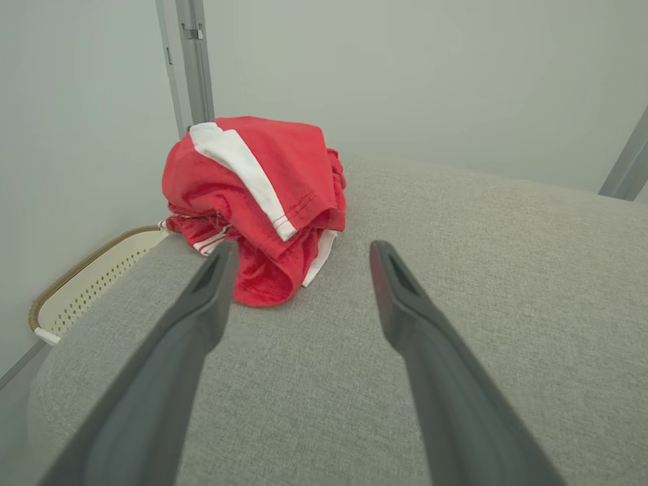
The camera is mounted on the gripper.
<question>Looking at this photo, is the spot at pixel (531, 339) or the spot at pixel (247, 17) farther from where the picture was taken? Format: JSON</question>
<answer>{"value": "spot at pixel (247, 17)"}</answer>
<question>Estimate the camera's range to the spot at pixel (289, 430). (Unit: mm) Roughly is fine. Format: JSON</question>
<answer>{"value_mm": 202}</answer>
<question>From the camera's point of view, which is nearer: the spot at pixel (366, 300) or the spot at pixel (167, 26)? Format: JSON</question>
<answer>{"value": "spot at pixel (366, 300)"}</answer>
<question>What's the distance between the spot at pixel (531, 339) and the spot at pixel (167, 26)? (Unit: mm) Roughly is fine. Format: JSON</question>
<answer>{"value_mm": 853}</answer>
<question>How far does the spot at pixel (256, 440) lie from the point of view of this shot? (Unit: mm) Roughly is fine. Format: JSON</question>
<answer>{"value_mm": 198}</answer>
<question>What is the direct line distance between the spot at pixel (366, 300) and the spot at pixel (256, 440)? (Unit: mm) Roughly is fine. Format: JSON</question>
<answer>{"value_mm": 128}</answer>
